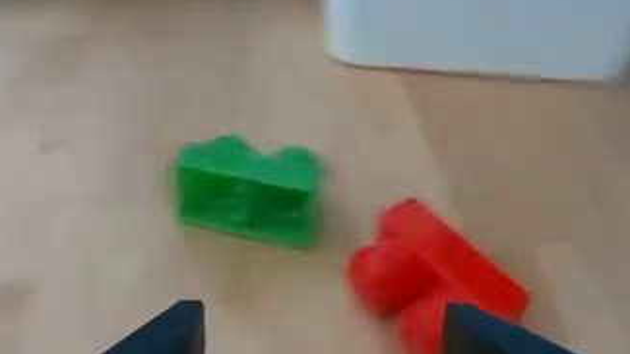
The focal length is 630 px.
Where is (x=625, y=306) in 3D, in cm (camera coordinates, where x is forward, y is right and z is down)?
(25.7, 12.4, 5.3)

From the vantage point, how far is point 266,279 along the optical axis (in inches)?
10.27

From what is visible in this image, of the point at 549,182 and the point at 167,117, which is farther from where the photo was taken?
the point at 167,117

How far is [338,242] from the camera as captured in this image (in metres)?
0.278

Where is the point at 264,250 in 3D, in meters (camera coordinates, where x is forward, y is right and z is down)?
(0.274, -0.023, 0.033)

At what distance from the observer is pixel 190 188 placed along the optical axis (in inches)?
10.79

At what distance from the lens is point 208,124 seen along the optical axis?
345 millimetres

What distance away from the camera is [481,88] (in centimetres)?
37.8

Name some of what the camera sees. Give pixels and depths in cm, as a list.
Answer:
- red brick [437, 279]: 22.9 cm

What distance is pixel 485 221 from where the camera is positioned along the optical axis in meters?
0.293

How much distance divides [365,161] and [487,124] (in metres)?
0.076

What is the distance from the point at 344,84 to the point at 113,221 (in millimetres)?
163

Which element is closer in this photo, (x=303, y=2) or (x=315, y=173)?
(x=315, y=173)

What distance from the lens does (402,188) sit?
0.308 metres

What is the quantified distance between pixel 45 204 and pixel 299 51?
190 mm

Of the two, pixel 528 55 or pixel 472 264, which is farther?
pixel 528 55

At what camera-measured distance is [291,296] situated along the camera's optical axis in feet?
0.833

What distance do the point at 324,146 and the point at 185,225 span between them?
89 millimetres
